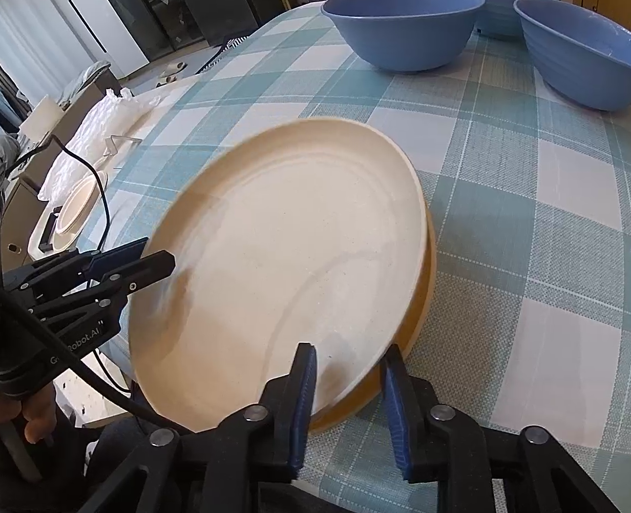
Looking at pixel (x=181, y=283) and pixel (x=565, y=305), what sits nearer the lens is pixel (x=565, y=305).
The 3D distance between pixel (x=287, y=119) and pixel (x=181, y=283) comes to 0.217 meters.
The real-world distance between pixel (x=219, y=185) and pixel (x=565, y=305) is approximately 0.248 meters.
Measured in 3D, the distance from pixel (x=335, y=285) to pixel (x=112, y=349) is 0.249 meters.
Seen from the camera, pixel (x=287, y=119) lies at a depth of 0.325 meters.
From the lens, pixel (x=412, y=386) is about 0.085 meters away.
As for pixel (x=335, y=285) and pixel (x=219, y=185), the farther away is pixel (x=219, y=185).
